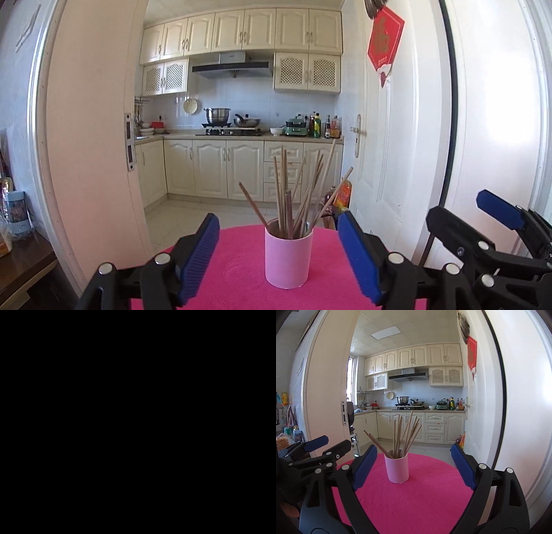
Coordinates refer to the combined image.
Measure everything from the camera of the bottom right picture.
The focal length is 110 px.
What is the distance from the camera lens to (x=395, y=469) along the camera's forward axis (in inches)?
13.03

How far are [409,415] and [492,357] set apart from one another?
204.9cm

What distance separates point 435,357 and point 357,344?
70.64 inches

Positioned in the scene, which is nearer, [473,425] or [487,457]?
[487,457]

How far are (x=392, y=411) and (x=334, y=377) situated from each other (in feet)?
6.437

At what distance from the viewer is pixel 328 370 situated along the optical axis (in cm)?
37.5

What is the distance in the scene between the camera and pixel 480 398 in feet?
1.804

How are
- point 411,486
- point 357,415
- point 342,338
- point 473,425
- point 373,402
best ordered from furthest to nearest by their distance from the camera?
point 373,402 → point 357,415 → point 473,425 → point 342,338 → point 411,486

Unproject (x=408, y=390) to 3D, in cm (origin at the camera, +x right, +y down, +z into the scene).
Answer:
(-13.1, -81.8, 269.1)

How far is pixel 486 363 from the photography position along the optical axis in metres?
0.375

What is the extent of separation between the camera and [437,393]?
8.116ft

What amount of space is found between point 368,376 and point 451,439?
276.5 centimetres

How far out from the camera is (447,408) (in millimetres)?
2263

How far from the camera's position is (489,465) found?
38.1cm

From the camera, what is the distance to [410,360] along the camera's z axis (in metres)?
2.181

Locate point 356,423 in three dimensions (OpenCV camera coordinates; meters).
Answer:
(-1.128, 0.041, 1.894)

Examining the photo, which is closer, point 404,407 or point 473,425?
point 473,425
